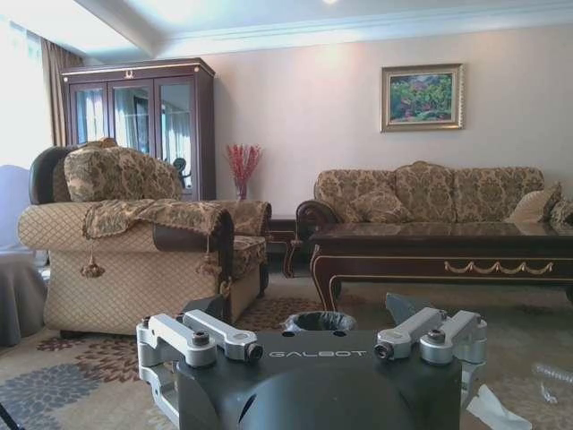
- Point (136, 153) further away than point (115, 29)?
- No.
- How far into the scene is point (369, 144), counting from the camera (feet)? Tell me briefly.
- Estimated at 12.0 ft.
- Let me know the depth of point (289, 21). I need it in feet. Tell me briefly.
- About 12.0 ft from the camera.
